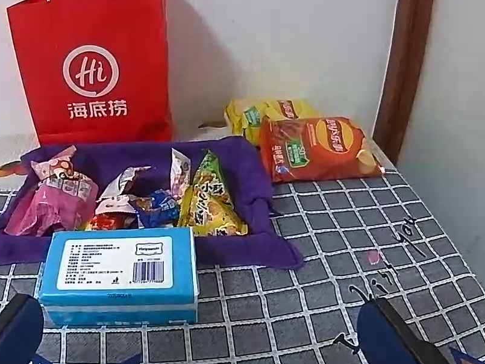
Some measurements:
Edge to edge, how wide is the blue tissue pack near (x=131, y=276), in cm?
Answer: 9.9 centimetres.
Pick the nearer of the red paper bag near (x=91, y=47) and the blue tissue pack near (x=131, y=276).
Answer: The blue tissue pack.
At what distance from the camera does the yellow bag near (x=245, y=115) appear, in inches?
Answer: 24.0 inches.
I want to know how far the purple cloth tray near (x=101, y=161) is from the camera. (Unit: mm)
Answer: 568 millimetres.
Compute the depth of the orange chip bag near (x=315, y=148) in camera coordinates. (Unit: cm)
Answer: 54.3 centimetres.
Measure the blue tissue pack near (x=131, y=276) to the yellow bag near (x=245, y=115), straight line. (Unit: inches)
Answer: 14.3 inches.
